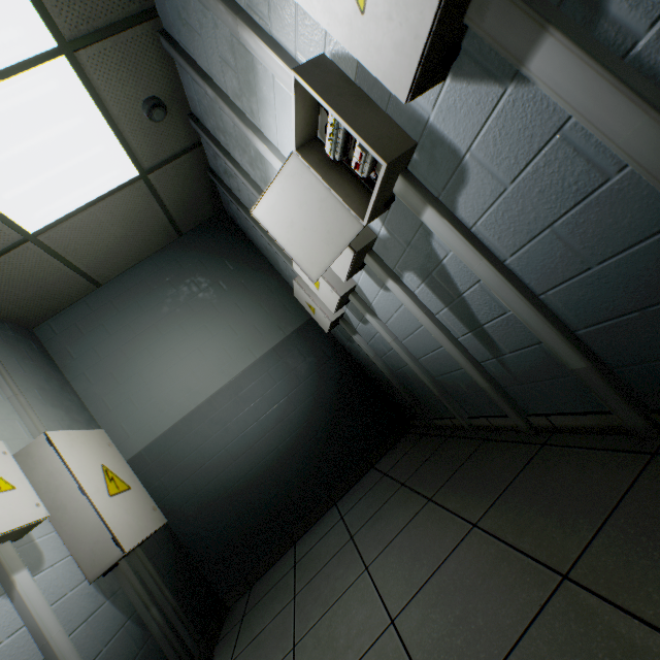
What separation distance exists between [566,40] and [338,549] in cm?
264

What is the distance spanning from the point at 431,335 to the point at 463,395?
490 mm

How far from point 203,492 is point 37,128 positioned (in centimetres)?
308

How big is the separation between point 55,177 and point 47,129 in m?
0.36

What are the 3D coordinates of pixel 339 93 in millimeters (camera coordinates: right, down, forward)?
(35, -838, 1169)

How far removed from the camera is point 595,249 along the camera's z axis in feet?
2.97

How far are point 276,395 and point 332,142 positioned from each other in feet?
8.51

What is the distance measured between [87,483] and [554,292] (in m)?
2.69

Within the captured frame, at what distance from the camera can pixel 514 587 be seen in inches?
40.7

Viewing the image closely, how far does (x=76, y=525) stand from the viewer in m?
1.95

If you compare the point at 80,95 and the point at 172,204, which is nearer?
the point at 80,95

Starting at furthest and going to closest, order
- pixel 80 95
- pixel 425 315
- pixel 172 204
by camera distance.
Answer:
pixel 172 204, pixel 80 95, pixel 425 315

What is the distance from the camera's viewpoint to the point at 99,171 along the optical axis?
2576mm

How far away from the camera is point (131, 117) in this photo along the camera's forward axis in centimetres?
242

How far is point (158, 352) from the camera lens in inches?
135

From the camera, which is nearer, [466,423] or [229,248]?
[466,423]

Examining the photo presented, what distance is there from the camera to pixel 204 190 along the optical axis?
11.4 ft

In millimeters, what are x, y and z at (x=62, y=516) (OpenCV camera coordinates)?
(-1587, 1104, 1957)

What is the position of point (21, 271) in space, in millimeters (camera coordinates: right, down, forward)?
(-2605, -491, 2783)

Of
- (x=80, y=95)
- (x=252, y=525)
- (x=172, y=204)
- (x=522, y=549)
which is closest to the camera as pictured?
(x=522, y=549)

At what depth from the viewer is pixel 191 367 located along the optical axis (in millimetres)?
3430

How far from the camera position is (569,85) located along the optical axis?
0.69 metres

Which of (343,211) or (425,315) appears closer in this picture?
(343,211)
